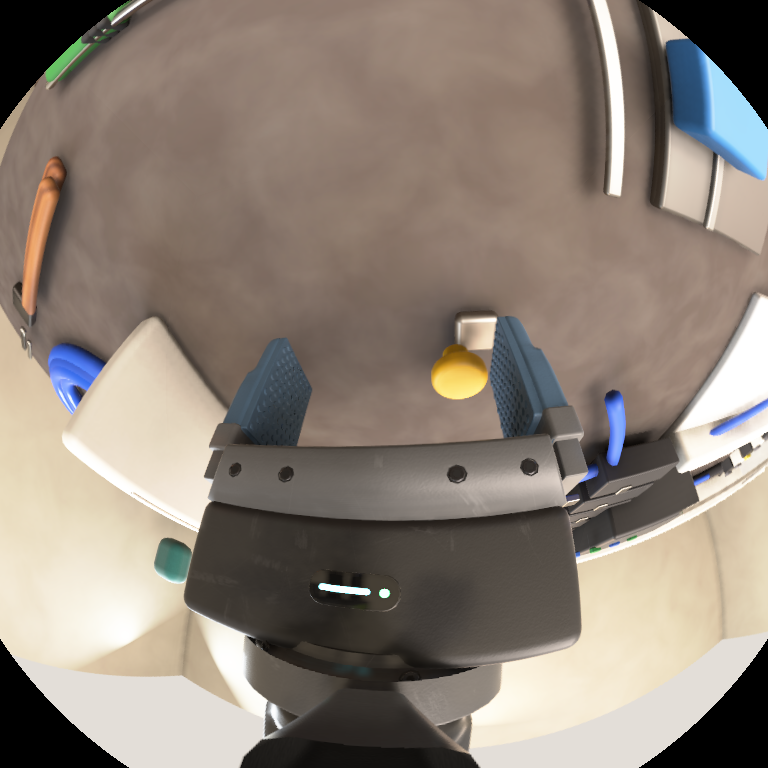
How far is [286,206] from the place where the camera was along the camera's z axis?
0.112 meters

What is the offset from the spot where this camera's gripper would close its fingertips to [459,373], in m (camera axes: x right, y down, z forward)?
(0.036, 0.008, 0.012)

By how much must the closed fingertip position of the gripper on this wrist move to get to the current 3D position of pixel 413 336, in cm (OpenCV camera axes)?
(1.4, -1.6, 3.9)

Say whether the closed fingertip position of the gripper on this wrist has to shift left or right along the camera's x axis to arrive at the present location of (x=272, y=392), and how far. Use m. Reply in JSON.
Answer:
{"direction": "left", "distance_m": 0.051}

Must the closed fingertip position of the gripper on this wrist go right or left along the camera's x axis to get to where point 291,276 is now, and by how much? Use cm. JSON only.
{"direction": "left", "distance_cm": 5.6}

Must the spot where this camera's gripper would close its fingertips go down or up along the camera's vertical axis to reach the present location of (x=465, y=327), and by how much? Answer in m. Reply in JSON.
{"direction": "up", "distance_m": 0.019}

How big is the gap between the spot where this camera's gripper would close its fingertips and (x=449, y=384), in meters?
0.039

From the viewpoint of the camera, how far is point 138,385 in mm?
138

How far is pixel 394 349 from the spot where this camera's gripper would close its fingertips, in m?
0.048

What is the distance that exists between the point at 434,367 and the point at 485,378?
0.095ft

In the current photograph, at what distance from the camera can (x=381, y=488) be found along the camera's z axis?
0.200 feet

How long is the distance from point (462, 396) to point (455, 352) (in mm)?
28

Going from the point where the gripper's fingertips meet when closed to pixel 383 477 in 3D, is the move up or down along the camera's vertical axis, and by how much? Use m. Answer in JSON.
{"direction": "down", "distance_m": 0.035}

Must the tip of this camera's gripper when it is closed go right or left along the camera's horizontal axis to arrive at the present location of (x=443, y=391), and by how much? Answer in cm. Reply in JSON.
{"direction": "right", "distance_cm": 2.9}

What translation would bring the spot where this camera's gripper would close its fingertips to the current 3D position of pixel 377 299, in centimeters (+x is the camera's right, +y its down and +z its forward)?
(-0.8, -3.4, 2.1)

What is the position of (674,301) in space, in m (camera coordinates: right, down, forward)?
(0.214, -0.061, 0.117)

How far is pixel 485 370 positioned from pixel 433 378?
0.029 m

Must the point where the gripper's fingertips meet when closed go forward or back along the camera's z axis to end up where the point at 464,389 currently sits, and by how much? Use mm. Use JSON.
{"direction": "forward", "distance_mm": 21}

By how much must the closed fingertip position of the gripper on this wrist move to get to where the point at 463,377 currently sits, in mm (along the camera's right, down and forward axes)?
(38, 10, 14)

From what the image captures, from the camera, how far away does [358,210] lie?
114 millimetres
